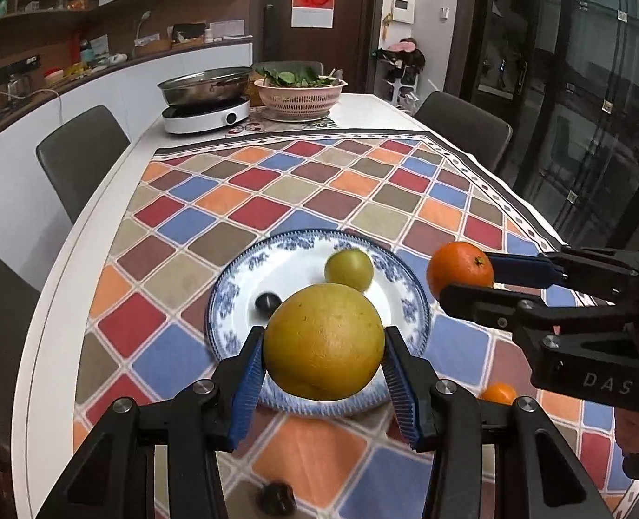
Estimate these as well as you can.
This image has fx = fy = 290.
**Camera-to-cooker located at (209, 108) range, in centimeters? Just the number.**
60.1

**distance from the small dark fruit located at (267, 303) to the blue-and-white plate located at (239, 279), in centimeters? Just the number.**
5.3

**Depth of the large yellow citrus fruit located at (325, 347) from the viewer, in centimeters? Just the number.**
9.7

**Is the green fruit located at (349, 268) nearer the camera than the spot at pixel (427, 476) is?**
no

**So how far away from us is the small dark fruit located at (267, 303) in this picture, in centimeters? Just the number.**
25.6

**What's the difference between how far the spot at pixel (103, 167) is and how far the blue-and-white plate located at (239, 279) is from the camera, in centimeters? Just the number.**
32.4

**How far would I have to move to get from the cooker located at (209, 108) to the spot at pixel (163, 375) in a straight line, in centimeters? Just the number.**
63.0

